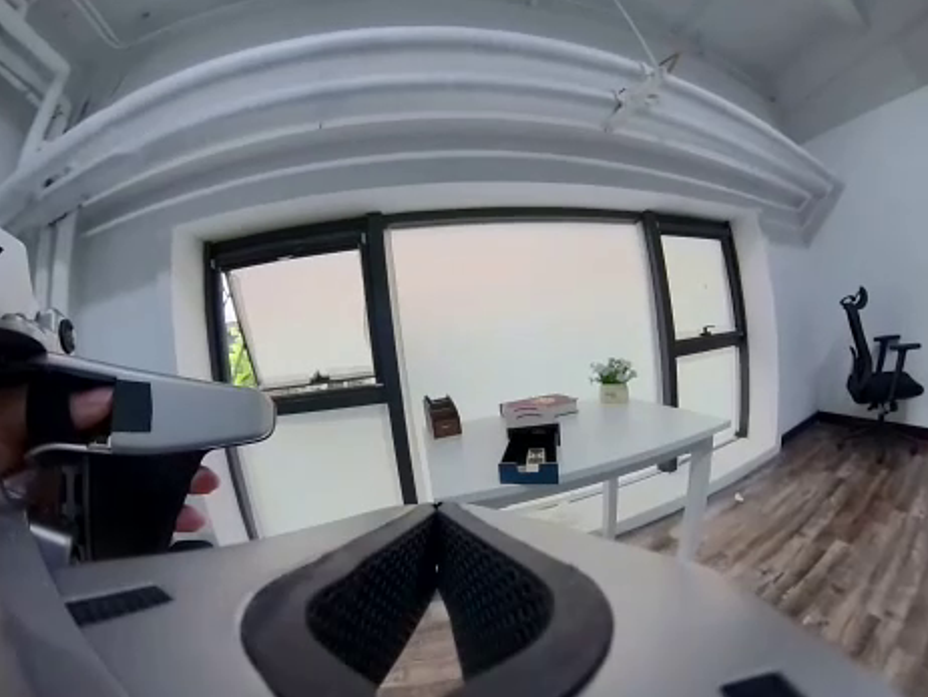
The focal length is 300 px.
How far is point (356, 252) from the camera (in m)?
1.479
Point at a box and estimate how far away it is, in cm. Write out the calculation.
Location: (543, 436)
Endpoints: (505, 453), (557, 453)
Size in the image = 557 − 505 = 52 px
Actual size ≈ 13.1 cm
Distance = focal length × actual size ÷ size in the image = 300 × 13.1 ÷ 52 = 75.6 cm
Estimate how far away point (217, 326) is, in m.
1.366
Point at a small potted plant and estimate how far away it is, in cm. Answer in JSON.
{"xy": [615, 376], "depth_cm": 111.6}
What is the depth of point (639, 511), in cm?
134.3
